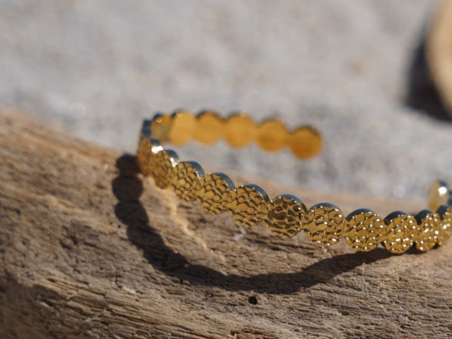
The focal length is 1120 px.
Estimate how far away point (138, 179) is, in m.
0.218
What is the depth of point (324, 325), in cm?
19.5
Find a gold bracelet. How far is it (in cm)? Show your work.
Position in the image: (280, 206)
Edge pixels: (139, 137), (446, 239)
Span in pixels = √((446 − 139)² + (239 − 137)²) = 324 px
True span ≈ 6.0 cm
Distance = focal length × true span ÷ span in pixels = 1120 × 6.0 ÷ 324 = 20.7 cm
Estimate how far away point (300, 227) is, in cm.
20.5
